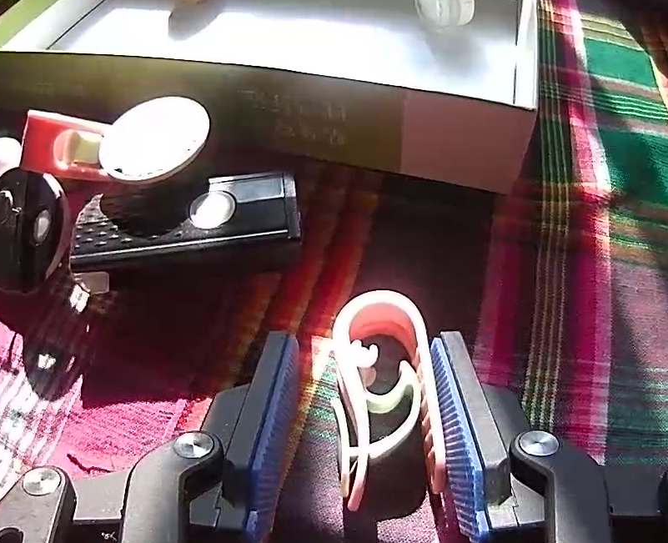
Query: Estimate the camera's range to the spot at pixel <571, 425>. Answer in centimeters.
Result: I'd estimate 11.7 cm.
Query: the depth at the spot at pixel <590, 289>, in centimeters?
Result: 13.8 cm, roughly.
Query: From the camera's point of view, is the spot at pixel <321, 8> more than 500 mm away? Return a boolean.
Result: false
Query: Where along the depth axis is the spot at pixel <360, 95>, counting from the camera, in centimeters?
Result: About 14.1 cm from the camera.
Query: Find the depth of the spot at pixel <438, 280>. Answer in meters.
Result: Estimated at 0.144 m.
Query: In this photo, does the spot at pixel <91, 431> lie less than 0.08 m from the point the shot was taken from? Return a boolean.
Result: false
